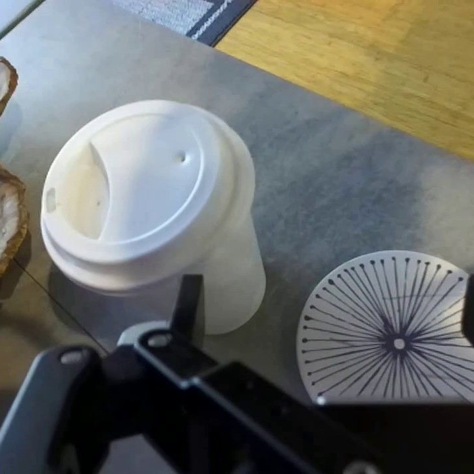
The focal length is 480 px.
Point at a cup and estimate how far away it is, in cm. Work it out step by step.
Pixel: (147, 222)
Edge pixels: (132, 296), (202, 109)
Apparent span = √((202 − 132)² + (296 − 109)²) = 200 px
True span ≈ 7.9 cm
Distance = focal length × true span / apparent span = 480 × 7.9 / 200 = 19.0 cm
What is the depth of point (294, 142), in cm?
32.3
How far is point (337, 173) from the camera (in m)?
0.30
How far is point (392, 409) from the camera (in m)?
0.09
